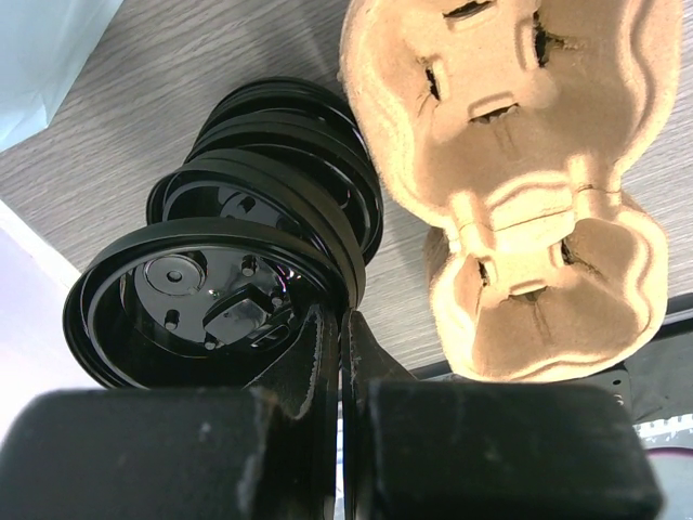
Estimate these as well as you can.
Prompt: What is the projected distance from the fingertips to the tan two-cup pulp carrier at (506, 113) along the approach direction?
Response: 8.7 cm

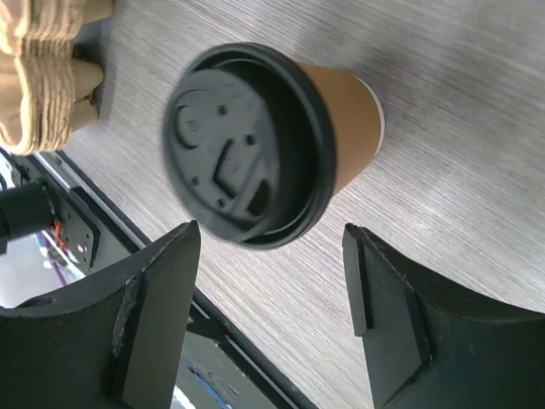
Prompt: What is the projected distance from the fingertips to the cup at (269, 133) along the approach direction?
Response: 2.2 cm

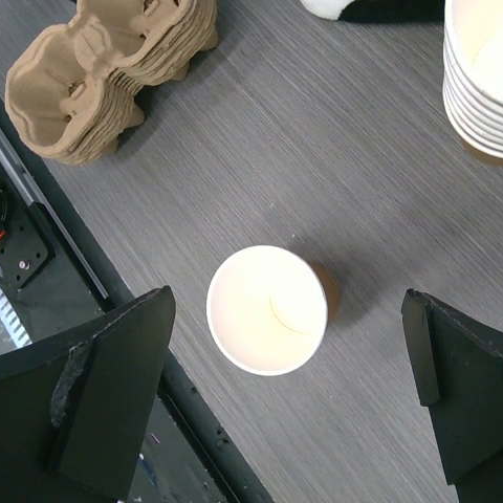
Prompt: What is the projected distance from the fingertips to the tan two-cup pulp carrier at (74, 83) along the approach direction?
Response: 29.8 cm

